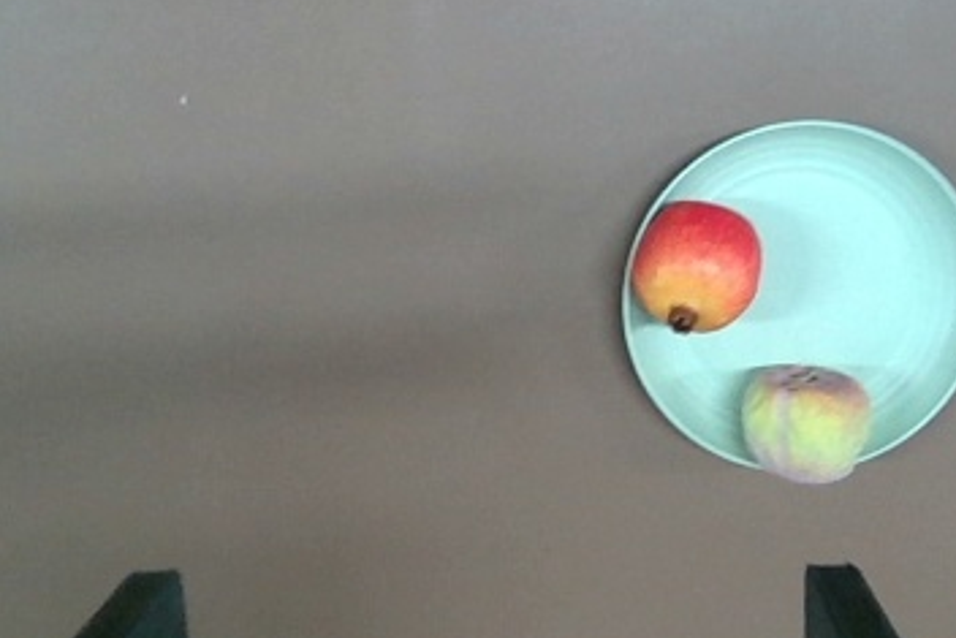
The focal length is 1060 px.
4 centimeters wide hole, the tan fruit located at (805, 422) pass or not
Return a boolean.

False

Does a 4 centimeters opening suffice to grasp the pomegranate located at (696, 264) across its width? Return a boolean.

False

Camera distance of the plate located at (886, 259)?

Around 65.7 centimeters

